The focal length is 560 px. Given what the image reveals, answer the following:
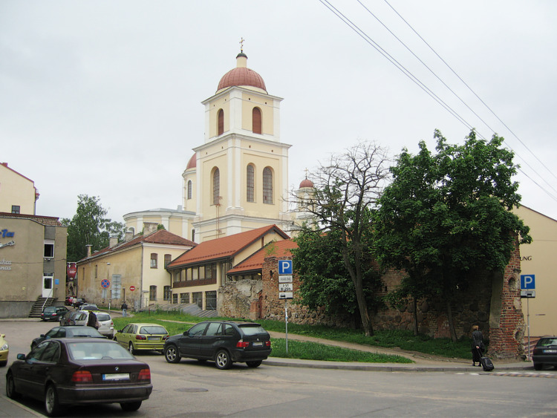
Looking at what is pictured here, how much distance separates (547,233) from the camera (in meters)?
32.9

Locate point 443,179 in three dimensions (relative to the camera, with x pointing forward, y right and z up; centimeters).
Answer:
(2238, 660, 119)

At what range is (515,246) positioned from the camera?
22.5 meters

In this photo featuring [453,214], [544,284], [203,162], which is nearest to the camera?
[453,214]

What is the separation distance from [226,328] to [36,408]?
25.9 feet

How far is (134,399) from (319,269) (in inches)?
776

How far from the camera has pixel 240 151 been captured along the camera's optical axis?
232ft

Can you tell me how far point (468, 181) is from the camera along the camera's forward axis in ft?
70.6

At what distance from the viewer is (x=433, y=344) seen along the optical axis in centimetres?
2292

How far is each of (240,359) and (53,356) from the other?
7.91 m

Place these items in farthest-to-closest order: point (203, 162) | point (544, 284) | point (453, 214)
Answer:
point (203, 162) > point (544, 284) > point (453, 214)

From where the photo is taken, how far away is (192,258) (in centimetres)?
5053

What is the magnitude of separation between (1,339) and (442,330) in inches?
660

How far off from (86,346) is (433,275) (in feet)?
50.7

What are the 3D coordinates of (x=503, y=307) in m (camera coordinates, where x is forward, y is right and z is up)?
(21.62, 8.69, -3.81)

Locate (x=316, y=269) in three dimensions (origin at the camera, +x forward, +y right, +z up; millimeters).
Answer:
(29000, 1978, -3150)

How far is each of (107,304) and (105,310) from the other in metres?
6.42

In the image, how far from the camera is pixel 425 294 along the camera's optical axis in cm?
2308

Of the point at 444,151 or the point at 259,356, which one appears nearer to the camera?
the point at 259,356

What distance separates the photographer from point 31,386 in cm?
1060

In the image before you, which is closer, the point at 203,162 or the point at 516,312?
the point at 516,312

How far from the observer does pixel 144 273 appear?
175 feet

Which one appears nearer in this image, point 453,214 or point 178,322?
point 453,214
